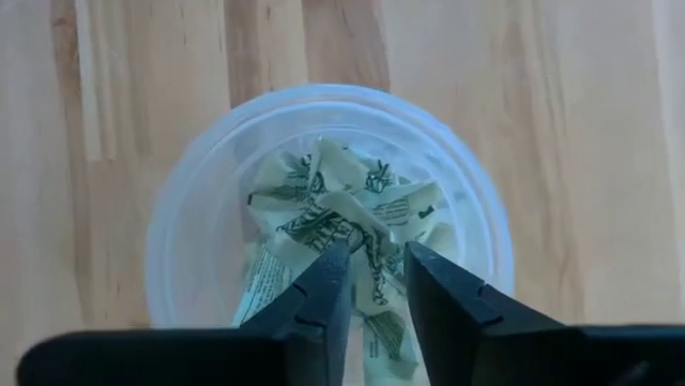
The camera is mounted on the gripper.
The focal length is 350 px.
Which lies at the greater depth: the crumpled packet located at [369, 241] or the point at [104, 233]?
The point at [104, 233].

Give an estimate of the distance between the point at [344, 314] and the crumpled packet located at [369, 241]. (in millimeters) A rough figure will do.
41 mm.

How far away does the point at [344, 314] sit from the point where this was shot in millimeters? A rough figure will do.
86 mm.

